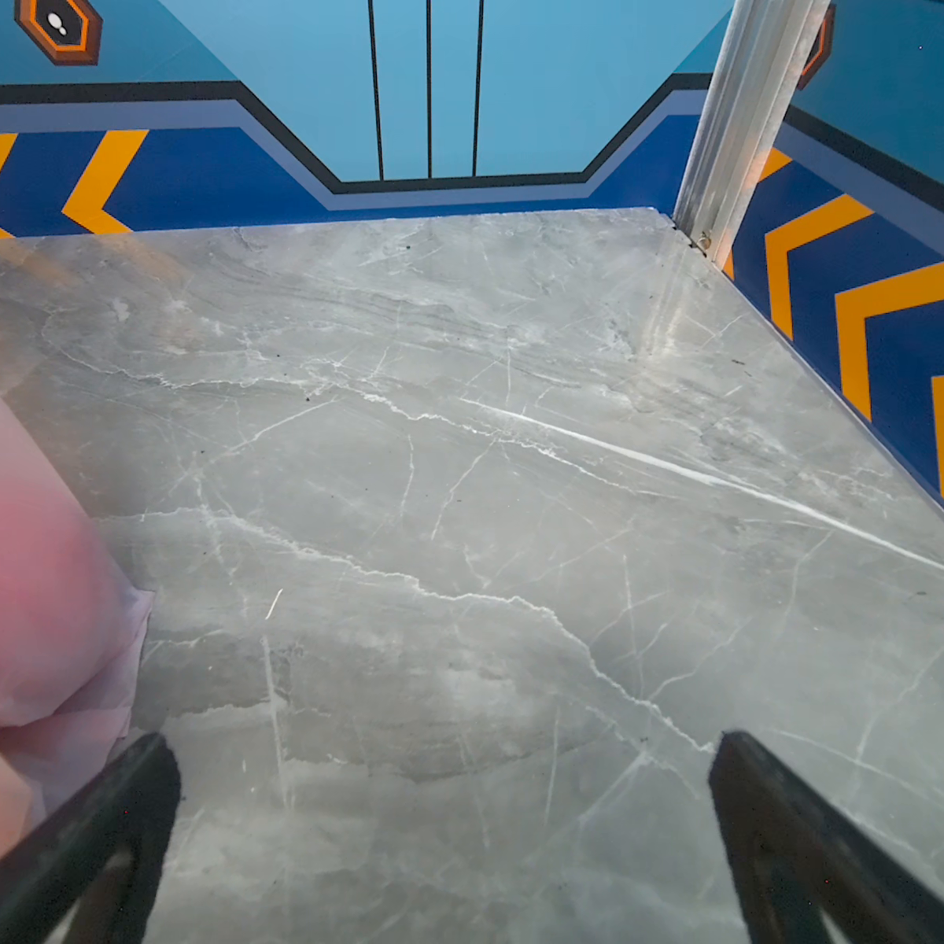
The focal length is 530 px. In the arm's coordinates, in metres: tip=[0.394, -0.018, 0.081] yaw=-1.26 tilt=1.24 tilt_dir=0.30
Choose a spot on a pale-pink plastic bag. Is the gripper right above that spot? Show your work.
Pale-pink plastic bag: pixel (16, 627)
Spot straight below the gripper: (441, 848)
Gap right in the picture ~ -0.112 m
Gap up in the picture ~ 0.039 m
Picture right, in the arm's axes = (cos(yaw), sin(yaw)) = (cos(-1.26), sin(-1.26)) = (0.306, -0.952)
Picture up, in the arm's axes = (-sin(yaw), cos(yaw)) = (0.952, 0.306)
Move = gap right * picture right + gap up * picture up = -0.112 * (0.306, -0.952) + 0.039 * (0.952, 0.306) = (0.003, 0.119) m
Target = tip + move = (0.394, -0.018) + (0.003, 0.119) = (0.397, 0.101) m
Distance to move = sqrt(0.003**2 + 0.119**2) = 0.119 m
Lined up (within 0.02 m)? 0.119 >= 0.02, so no
